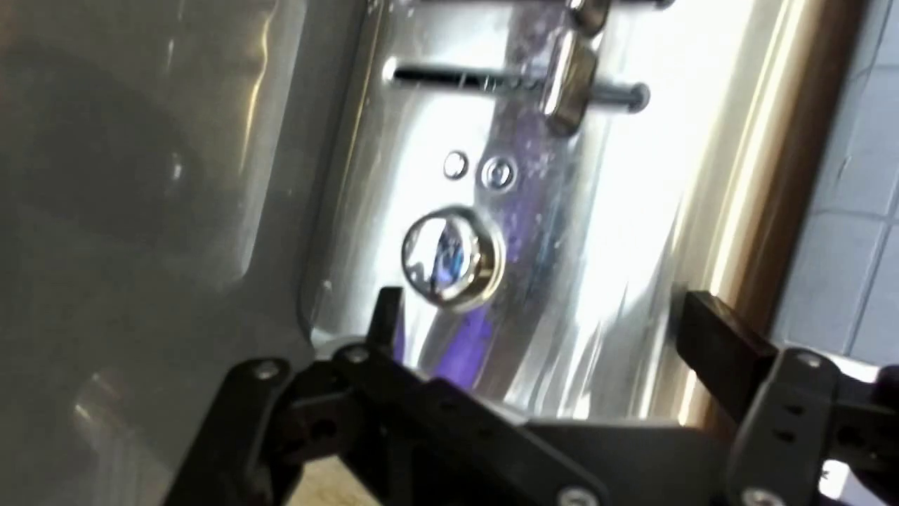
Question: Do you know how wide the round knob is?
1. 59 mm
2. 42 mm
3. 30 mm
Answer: 2. 42 mm

